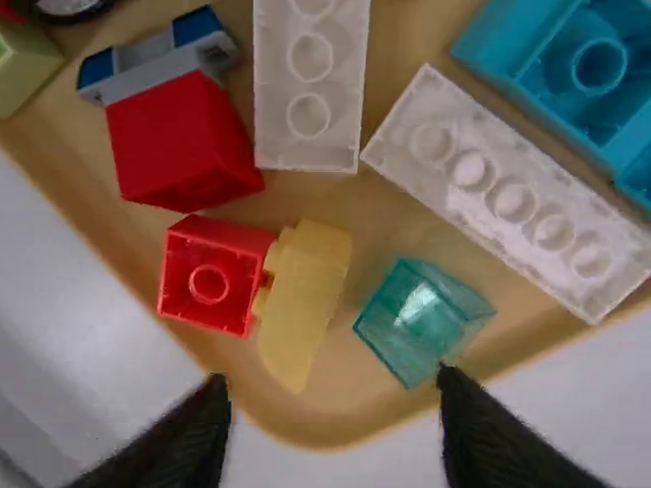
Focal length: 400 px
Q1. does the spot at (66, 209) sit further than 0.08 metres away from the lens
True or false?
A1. True

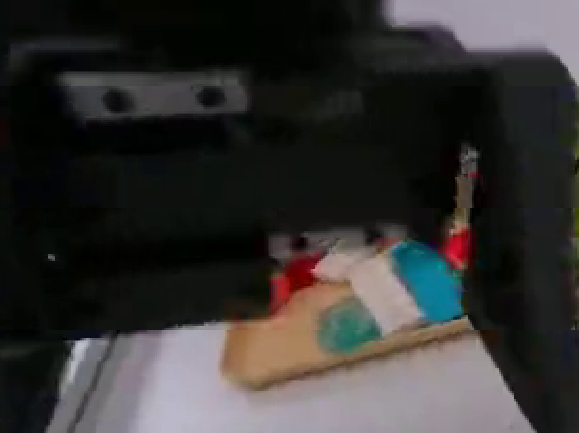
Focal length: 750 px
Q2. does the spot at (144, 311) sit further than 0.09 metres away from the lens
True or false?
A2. True

